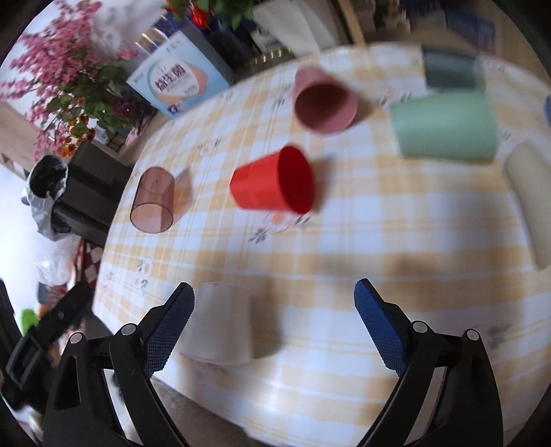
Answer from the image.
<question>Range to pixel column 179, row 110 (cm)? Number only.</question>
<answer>58.1</answer>
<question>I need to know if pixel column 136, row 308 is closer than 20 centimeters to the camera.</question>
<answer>no</answer>
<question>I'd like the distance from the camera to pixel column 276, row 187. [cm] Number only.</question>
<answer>16.6</answer>
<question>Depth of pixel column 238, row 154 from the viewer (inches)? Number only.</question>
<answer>11.6</answer>
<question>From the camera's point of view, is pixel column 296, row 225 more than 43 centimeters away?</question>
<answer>no</answer>
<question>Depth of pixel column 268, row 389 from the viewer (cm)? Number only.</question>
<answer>15.6</answer>
